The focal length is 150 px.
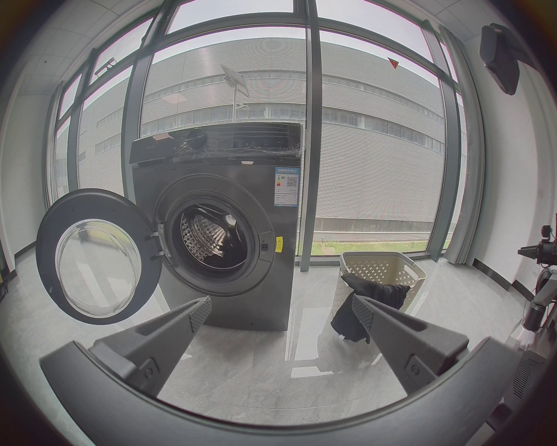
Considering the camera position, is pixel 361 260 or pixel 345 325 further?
pixel 361 260

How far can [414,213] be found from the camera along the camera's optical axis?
113.0 centimetres

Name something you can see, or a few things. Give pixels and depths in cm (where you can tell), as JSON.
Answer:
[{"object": "black garment", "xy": [363, 292]}, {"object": "cream laundry basket", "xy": [400, 268], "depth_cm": 64.4}, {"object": "dark grey washing machine", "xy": [244, 173], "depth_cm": 40.0}]

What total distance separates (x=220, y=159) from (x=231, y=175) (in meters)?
0.052

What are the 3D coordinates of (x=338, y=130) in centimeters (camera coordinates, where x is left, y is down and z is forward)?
(-42.2, -65.1, 91.9)

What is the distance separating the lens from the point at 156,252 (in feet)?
1.427

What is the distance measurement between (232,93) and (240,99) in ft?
0.246

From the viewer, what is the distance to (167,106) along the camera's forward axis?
0.820 meters

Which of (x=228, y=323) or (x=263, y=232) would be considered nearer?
(x=263, y=232)

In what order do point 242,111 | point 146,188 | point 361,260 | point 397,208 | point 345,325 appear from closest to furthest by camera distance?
point 146,188, point 345,325, point 361,260, point 242,111, point 397,208

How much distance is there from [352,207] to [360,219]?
0.447ft

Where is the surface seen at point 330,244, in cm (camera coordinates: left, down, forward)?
(-43.0, 17.4, 120.5)

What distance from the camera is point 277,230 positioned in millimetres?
453

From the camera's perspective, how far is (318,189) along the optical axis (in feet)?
3.474

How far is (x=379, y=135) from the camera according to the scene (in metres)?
0.920

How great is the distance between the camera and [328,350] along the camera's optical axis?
0.520 meters

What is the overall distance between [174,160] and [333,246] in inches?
47.28

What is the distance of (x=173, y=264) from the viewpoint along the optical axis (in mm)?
510
